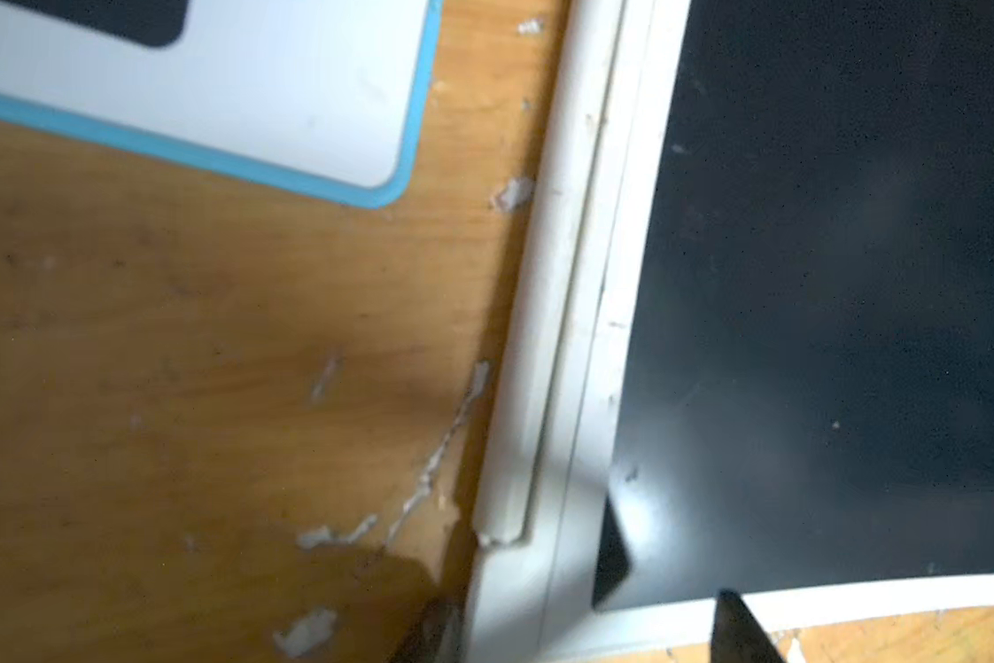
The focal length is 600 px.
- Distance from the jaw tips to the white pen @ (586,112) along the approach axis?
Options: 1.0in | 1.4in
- 1.4in
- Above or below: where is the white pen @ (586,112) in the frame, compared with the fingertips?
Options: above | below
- above
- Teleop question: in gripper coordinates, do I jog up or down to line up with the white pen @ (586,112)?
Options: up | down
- up
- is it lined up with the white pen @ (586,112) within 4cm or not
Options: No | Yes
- No
